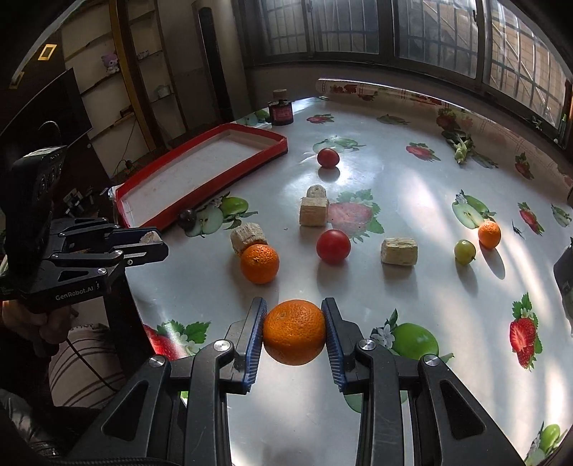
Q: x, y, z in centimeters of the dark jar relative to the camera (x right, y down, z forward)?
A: (-3.0, -32.8, 45.3)
